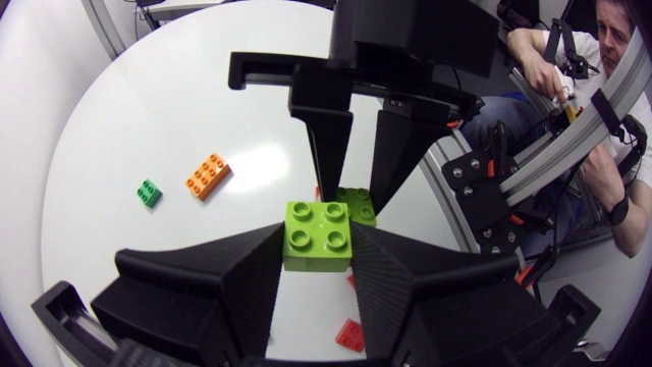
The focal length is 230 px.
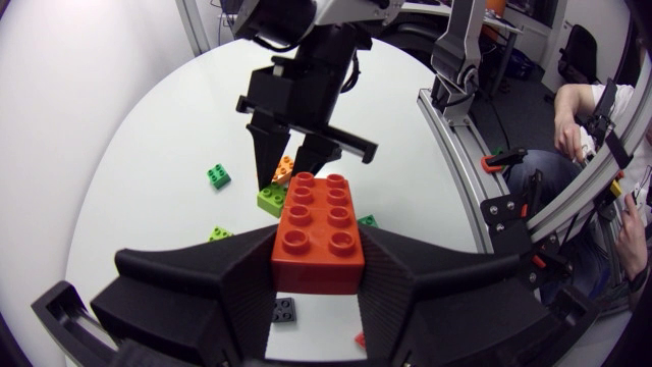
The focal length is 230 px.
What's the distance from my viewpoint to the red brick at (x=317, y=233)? 8.8 centimeters
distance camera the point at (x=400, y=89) 49.7 centimeters
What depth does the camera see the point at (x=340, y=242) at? 8.1 centimeters
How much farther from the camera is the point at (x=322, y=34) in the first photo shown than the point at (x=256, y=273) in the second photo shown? 41.9 centimeters
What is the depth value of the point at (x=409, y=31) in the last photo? 78.6 centimeters
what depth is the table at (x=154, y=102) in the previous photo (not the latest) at 38.9 centimeters
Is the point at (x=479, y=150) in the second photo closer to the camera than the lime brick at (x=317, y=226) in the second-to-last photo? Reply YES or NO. NO
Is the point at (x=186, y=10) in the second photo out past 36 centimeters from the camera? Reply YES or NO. YES
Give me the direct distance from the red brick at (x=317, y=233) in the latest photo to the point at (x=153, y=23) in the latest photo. 111.1 centimeters
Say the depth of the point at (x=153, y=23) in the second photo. 67.1 centimeters
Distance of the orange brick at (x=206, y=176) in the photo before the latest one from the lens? 29.0 centimeters
